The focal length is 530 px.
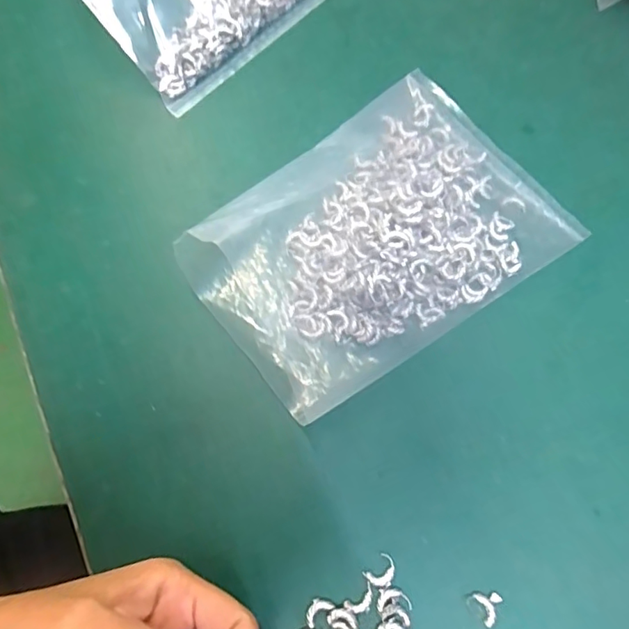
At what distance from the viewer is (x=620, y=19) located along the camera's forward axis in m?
0.359

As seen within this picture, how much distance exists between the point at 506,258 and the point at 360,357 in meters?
0.102

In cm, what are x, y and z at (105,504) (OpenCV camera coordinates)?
(-10.2, 9.2, 25.6)

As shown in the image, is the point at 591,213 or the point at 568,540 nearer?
the point at 568,540

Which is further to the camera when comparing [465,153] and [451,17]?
[451,17]

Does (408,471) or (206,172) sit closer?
(408,471)

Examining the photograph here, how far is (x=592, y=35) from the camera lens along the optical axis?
354 millimetres

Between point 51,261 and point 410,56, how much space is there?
0.261 metres

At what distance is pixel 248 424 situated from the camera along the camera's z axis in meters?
0.268

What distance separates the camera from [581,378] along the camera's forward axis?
0.913ft

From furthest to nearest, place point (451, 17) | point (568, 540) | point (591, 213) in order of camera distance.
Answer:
point (451, 17) > point (591, 213) > point (568, 540)

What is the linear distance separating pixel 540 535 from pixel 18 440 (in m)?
0.926

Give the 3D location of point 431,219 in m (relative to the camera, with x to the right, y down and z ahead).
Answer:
(0.062, -0.050, 0.278)

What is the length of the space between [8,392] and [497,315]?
95.7 cm

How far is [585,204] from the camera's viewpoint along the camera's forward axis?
0.312 metres

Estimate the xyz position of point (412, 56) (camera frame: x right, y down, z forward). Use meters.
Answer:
(0.065, -0.171, 0.348)

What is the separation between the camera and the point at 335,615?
9.35 inches

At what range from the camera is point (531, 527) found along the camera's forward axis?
0.837 ft

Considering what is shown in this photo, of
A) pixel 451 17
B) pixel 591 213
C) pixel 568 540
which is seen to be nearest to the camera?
pixel 568 540

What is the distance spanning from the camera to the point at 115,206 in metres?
0.314

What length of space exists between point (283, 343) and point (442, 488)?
0.109 metres

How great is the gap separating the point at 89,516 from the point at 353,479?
12.9 centimetres

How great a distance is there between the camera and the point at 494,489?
26.1cm
